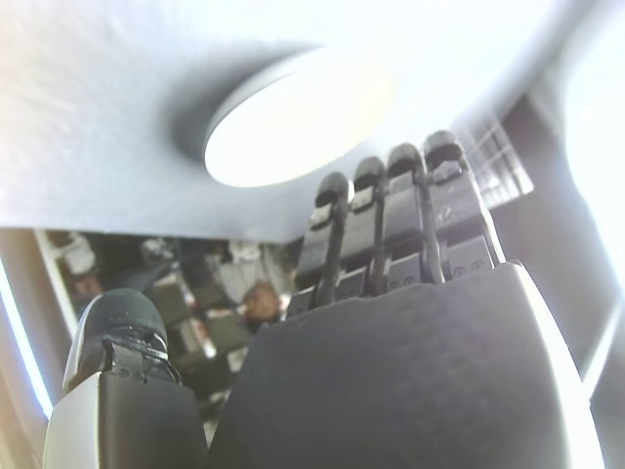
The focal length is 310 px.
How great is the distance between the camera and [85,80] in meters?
0.155

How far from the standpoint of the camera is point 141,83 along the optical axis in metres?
0.173

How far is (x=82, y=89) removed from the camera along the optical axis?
16.0 centimetres

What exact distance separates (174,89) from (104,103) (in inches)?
1.61

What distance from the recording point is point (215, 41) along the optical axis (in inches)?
6.56

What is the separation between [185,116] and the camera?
0.217m

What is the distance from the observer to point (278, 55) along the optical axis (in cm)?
19.7

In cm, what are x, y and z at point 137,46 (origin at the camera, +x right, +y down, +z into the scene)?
(-10.0, -9.8, 15.0)

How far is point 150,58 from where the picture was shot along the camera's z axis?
0.160m

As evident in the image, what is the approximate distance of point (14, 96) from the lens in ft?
0.479

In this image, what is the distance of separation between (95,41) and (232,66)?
0.073m

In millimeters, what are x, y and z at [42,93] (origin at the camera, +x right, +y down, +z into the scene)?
(-152, -76, 151)

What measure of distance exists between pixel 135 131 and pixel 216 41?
0.302 feet

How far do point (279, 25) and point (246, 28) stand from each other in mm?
20

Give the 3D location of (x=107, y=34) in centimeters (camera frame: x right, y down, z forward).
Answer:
(-10.7, -9.6, 13.8)

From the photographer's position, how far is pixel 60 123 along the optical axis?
0.575ft
